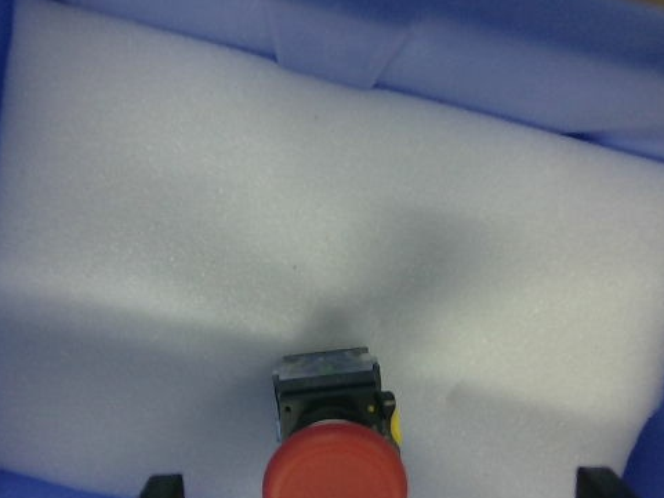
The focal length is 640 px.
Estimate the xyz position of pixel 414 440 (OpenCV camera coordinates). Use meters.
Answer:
(0.032, 0.075, 0.249)

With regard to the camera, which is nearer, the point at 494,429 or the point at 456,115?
the point at 456,115

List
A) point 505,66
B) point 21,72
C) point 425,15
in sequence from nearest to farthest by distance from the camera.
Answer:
point 425,15
point 505,66
point 21,72

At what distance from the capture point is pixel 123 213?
23.2cm

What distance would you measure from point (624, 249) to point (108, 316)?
193 millimetres

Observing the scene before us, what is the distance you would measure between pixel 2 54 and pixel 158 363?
0.121m

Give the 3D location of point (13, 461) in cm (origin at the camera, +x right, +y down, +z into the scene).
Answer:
(-12.3, 8.2, 24.6)

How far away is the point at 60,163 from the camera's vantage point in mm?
228

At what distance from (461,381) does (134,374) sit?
124 mm

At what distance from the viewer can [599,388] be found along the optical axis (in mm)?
247

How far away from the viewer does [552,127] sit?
0.723 ft

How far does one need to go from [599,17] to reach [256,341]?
165 mm

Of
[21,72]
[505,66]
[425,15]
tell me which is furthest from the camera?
[21,72]

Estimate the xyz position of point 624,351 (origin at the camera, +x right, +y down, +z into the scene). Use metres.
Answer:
(0.112, 0.039, 0.245)

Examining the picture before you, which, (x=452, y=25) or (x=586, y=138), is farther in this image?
(x=586, y=138)

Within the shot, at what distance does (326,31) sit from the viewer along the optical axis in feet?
0.455

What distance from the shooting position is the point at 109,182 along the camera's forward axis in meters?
0.230

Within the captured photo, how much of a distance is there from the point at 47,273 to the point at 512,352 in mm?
176

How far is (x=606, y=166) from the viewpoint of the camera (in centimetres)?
23.3

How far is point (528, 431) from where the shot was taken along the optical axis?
250mm

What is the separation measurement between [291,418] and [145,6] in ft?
0.432

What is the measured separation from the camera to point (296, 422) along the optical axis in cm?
20.2
